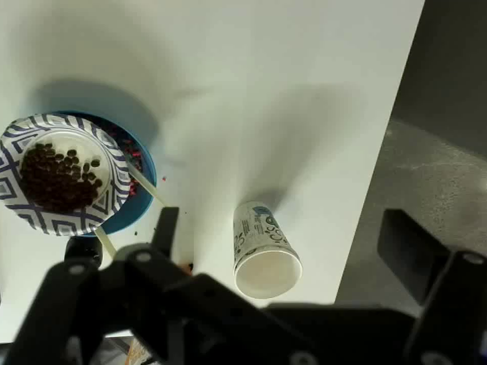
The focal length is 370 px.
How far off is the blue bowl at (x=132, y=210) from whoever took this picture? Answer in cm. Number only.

49.4

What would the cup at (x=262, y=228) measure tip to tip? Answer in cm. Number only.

13.1

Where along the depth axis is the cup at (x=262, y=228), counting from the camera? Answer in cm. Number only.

50.7

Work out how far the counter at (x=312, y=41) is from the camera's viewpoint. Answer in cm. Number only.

44.8

